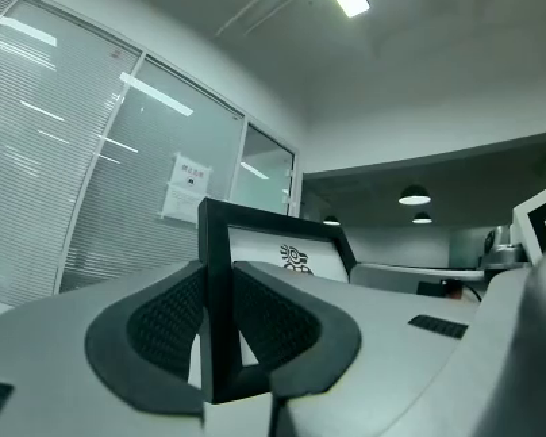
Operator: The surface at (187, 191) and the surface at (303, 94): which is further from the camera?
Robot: surface at (303, 94)
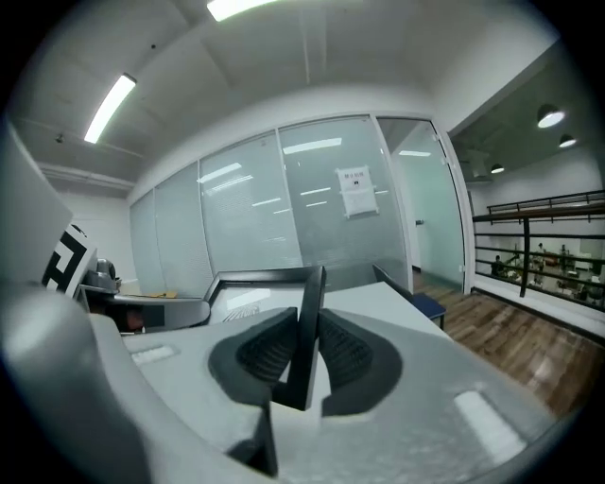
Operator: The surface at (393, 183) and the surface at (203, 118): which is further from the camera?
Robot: surface at (203, 118)
